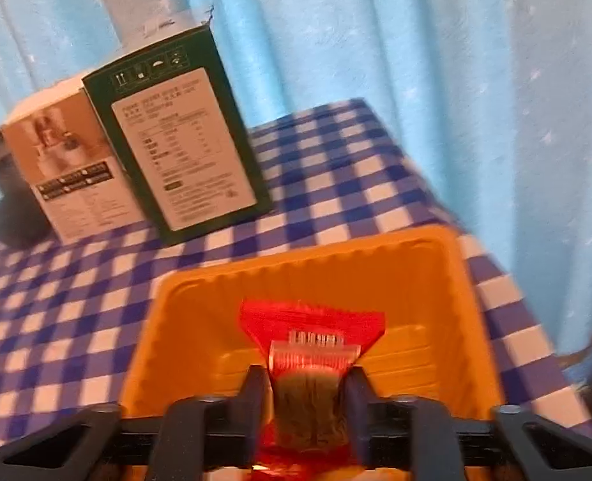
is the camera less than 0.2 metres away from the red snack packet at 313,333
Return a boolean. true
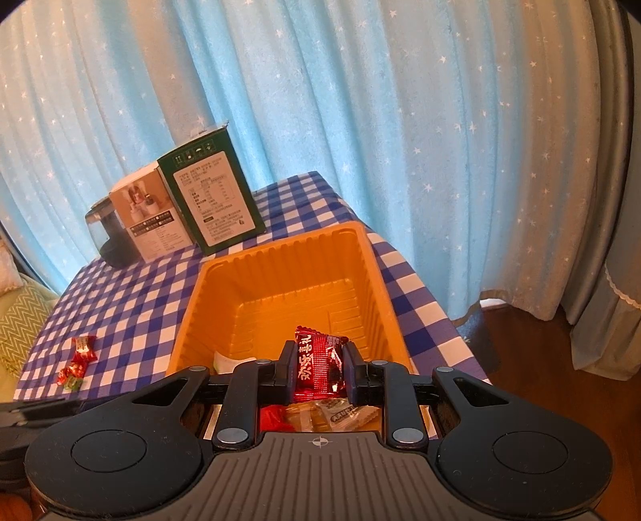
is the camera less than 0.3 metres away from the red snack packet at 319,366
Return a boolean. true
